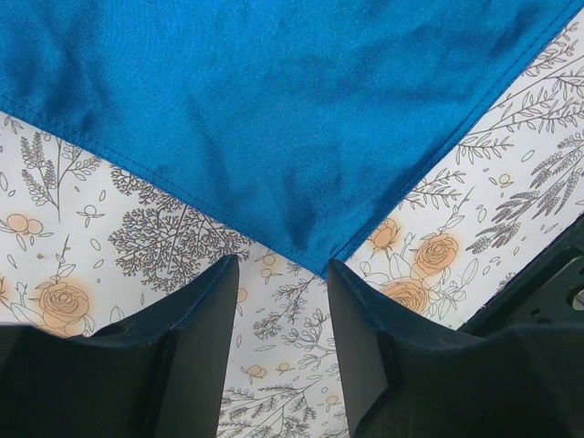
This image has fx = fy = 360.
Q1. depth of the surface at (x=202, y=48)
(Unit: centimetres)
A1. 15.2 cm

Q2. depth of the surface at (x=120, y=122)
(Unit: centimetres)
A2. 16.2 cm

Q3. depth of the surface at (x=505, y=358)
(Unit: centimetres)
A3. 3.7 cm

